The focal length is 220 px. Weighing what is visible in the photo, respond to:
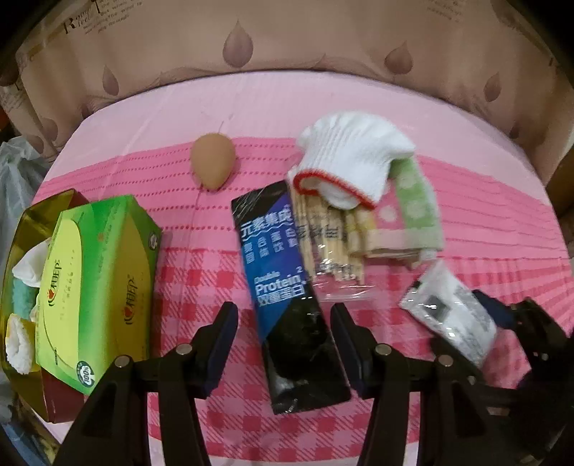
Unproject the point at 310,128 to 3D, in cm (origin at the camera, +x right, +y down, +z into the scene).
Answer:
(2.2, -9.3, 15.6)

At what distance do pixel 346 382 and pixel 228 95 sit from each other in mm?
356

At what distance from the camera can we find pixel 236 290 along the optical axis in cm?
15.1

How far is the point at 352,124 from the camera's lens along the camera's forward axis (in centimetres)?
13.7

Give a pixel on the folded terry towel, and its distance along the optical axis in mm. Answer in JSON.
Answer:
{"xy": [408, 212], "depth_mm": 133}

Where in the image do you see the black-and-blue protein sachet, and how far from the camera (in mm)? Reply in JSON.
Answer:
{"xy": [287, 283], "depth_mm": 133}

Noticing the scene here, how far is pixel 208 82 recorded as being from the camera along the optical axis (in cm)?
28.3

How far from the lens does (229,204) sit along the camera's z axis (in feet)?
0.591

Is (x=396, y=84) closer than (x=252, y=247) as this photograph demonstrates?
No

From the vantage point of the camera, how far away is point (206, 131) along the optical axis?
0.225m

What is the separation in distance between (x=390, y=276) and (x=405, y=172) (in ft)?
0.263

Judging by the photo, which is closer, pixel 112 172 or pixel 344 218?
pixel 344 218

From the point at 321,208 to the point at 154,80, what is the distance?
420mm

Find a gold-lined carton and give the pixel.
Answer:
[21,229]

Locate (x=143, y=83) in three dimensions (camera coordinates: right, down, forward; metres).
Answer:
(-0.277, -0.324, 0.278)

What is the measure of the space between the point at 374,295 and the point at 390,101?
0.305 metres

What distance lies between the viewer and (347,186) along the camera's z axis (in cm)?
13.2

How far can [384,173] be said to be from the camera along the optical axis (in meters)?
0.138

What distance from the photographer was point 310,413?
116 millimetres

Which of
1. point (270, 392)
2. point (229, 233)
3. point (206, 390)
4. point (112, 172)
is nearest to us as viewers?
point (206, 390)
